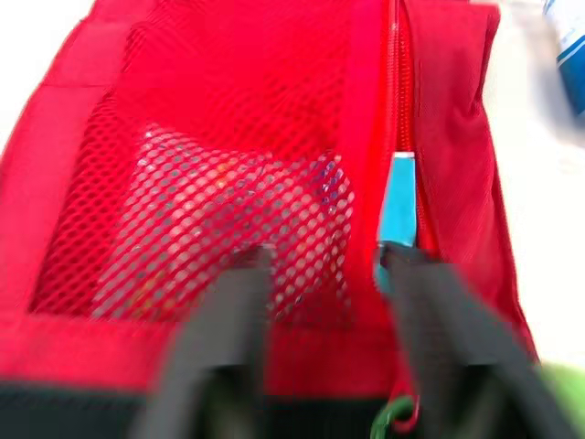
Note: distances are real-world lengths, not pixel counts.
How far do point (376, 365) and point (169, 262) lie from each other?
0.068 m

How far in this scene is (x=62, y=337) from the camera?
0.104 m

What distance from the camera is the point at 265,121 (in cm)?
12.9

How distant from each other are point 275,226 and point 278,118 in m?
0.041

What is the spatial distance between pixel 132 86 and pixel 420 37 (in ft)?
0.372

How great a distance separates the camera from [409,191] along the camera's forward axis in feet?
0.383

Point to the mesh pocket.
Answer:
[228, 209]

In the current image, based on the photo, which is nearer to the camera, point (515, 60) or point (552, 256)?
point (552, 256)

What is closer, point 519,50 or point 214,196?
point 214,196

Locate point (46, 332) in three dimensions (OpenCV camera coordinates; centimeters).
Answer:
(-7.3, 3.3, 10.4)

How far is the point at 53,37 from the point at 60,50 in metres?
0.034

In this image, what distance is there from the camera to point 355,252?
11.0cm

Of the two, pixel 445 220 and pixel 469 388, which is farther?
pixel 445 220

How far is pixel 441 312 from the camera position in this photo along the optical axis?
0.221 ft

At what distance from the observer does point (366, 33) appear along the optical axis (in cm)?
13.8

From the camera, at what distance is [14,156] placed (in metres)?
0.128

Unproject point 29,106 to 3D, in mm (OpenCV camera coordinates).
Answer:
(-102, -44, 137)

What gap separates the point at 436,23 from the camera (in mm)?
140
